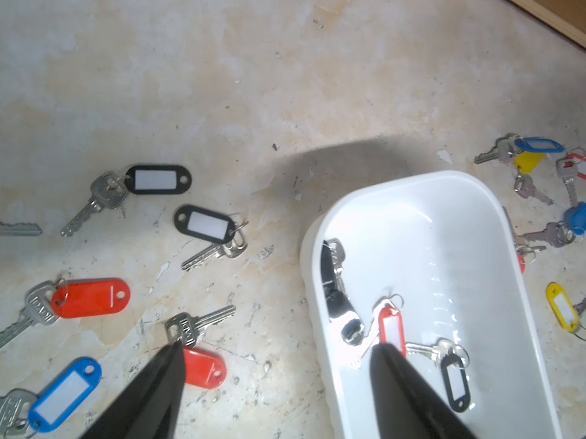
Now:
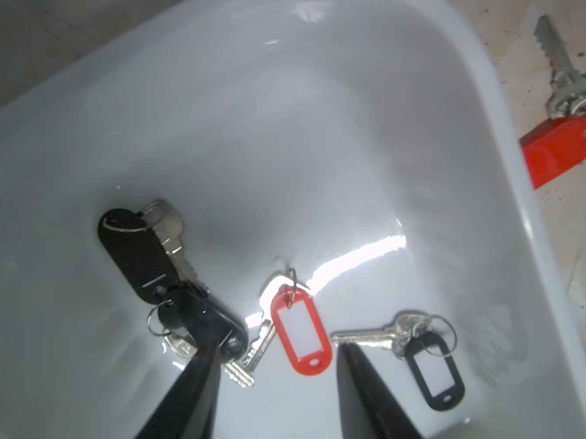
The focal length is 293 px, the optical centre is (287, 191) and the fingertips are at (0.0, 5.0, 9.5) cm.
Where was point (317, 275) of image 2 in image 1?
[404, 303]
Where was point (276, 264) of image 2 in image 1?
[386, 291]
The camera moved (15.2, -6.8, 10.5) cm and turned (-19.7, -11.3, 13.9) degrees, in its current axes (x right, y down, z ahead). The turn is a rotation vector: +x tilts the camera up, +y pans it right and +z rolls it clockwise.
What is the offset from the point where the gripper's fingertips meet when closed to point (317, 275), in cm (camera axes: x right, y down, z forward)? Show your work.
Same point in image 1: (404, 303)
Lens distortion: small
With the camera's turn undone = (404, 303) rotated by (19.7, 11.3, -13.9) degrees = (482, 164)
Disparity in x = 482 - 317 = 165 px
Pixels from centre = 482 - 287 = 195 px
Depth = (focal length * move right - pixels from centre * move ahead) / disparity = (293 * 15.2 - 195 * 10.5) / 165 = (4453.6 - 2047.5) / 165 = 2406.1 / 165 = 14.6 cm
Right of the camera ~ 1.5 cm
Down from the camera ~ 3.9 cm
From the fingertips = (right, down, depth) - fingertips = (1.5, 3.9, 14.6) - (0.0, 5.0, 9.5) = (1.5, -1.1, 5.1) cm
Between the fingers? no
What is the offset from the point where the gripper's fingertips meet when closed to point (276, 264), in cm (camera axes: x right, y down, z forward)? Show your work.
Same point in image 1: (386, 291)
Lens distortion: small
With the camera's turn undone = (386, 291) rotated by (19.7, 11.3, -13.9) degrees = (460, 157)
Disparity in x = 460 - 276 = 184 px
Pixels from centre = 460 - 287 = 173 px
Depth = (focal length * move right - pixels from centre * move ahead) / disparity = (293 * 15.2 - 173 * 10.5) / 184 = (4453.6 - 1816.5) / 184 = 2637.1 / 184 = 14.3 cm
Right of the camera ~ -0.5 cm
Down from the camera ~ 3.4 cm
From the fingertips = (right, down, depth) - fingertips = (-0.5, 3.4, 14.3) - (0.0, 5.0, 9.5) = (-0.5, -1.6, 4.8) cm
Between the fingers? no
